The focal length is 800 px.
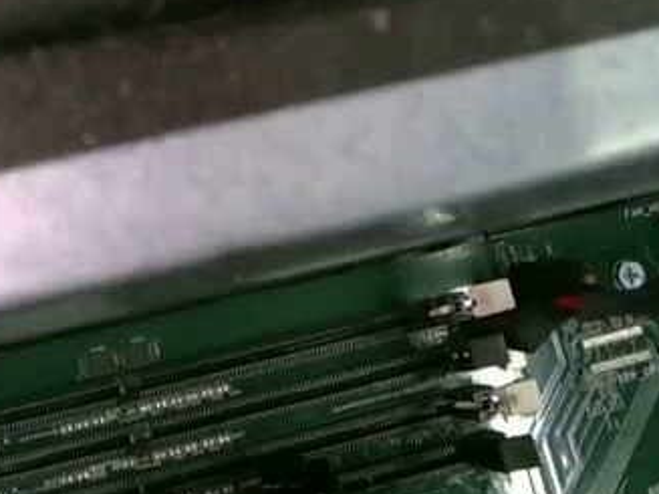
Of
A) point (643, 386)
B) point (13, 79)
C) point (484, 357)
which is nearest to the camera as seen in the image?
point (13, 79)

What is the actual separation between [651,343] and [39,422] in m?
0.139

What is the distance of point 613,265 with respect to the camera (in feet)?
0.639

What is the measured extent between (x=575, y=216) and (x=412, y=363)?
0.177 ft

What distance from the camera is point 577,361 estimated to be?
190 millimetres

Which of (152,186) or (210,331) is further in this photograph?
(210,331)

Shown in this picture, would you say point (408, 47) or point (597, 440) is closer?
point (408, 47)

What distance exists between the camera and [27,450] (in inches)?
6.57

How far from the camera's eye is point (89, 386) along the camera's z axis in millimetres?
171

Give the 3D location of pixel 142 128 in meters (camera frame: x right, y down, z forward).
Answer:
(-0.008, -0.005, 0.032)

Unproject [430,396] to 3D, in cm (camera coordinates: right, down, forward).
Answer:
(2.2, 3.2, 18.1)

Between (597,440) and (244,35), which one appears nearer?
(244,35)

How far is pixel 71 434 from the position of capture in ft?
0.553

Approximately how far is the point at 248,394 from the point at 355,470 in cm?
2.8

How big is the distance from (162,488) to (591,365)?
3.93 inches

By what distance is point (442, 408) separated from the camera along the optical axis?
181 mm

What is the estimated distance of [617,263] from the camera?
0.640ft

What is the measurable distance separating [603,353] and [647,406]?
15 millimetres

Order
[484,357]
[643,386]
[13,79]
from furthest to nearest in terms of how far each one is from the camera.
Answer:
[643,386] > [484,357] > [13,79]

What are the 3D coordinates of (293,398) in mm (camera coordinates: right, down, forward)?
(-8, 33, 177)

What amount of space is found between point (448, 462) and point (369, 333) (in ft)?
0.106

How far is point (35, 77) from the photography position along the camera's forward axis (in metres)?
0.031

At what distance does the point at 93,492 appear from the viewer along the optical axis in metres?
0.168
